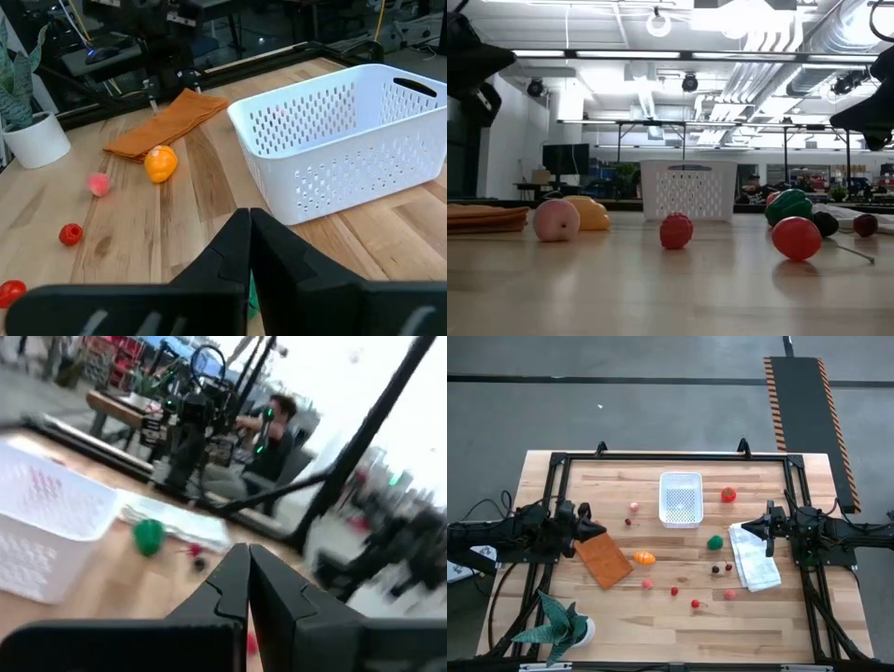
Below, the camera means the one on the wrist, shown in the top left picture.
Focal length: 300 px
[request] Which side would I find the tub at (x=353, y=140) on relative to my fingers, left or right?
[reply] right
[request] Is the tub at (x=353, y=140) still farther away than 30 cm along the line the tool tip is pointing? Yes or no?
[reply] No
